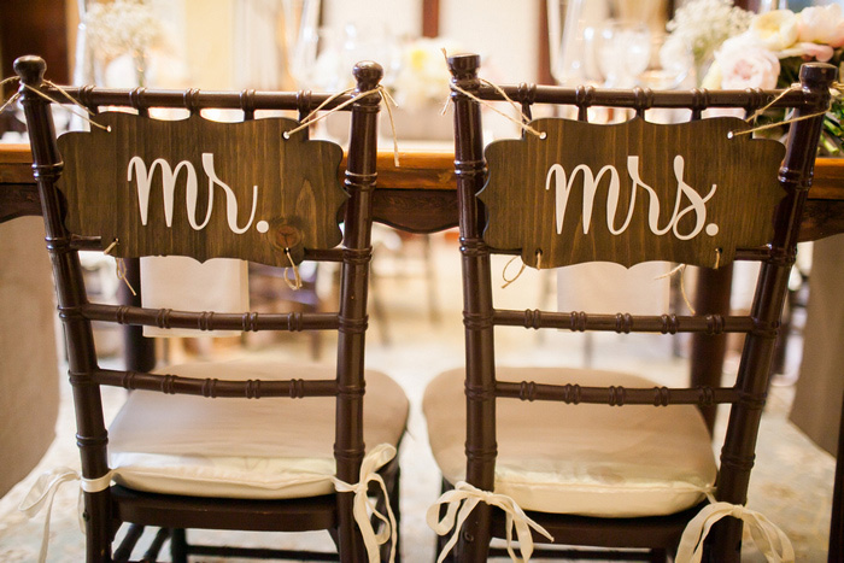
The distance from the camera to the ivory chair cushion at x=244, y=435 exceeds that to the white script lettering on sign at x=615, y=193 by 0.179 meters.
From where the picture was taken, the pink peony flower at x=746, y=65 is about 1.575 meters away.
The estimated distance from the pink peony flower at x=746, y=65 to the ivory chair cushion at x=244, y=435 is 0.930 meters.
